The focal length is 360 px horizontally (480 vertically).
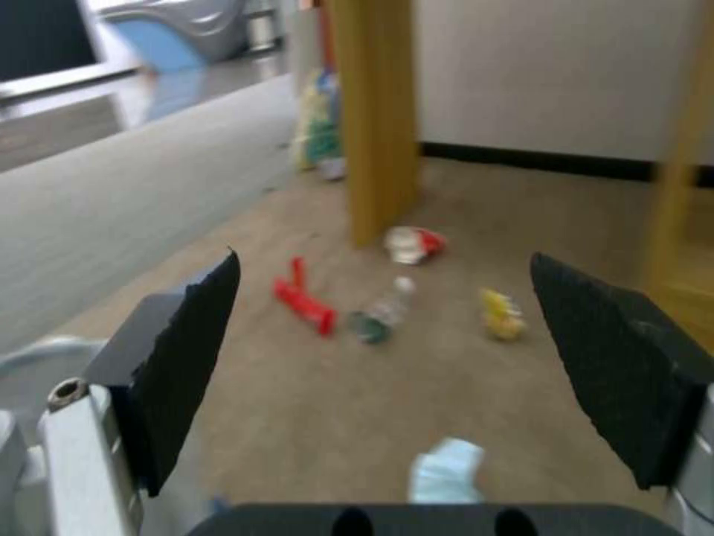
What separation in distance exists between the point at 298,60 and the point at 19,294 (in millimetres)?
1457

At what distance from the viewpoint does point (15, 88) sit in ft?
14.081

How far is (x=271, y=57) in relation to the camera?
204.27 inches

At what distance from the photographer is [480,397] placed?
62.7cm

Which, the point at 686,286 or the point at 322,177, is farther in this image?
the point at 322,177

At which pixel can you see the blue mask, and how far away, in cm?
[445, 469], 48.8 cm

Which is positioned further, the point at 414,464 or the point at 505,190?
the point at 505,190

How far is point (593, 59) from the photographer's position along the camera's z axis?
110.3 cm

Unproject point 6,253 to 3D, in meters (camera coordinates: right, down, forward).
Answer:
(-1.408, -0.043, 1.428)

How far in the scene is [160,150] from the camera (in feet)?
7.448

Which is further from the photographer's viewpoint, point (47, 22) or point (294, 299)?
point (47, 22)

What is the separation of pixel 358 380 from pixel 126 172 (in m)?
1.952

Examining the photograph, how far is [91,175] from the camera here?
205.6cm

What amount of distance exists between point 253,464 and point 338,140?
3.760 ft

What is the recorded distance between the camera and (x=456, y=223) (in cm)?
108.1

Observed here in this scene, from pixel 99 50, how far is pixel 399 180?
5363mm

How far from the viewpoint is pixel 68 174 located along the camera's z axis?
2.117 meters

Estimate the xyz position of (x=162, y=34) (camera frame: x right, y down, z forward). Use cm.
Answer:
(-270.6, -242.2, 493.5)
